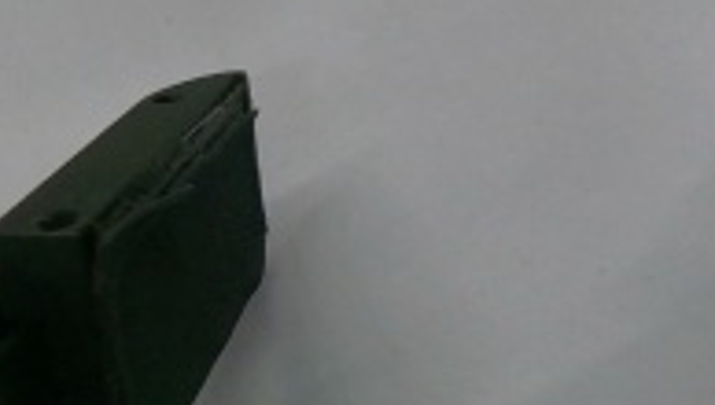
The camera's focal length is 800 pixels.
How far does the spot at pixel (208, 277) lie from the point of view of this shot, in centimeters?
9.0
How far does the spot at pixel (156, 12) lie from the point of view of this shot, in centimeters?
13.6
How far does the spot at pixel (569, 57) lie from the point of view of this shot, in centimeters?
11.7
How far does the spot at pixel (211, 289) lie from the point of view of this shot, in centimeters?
9.1
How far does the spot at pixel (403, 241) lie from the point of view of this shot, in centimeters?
11.3
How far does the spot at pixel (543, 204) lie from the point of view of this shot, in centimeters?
11.0
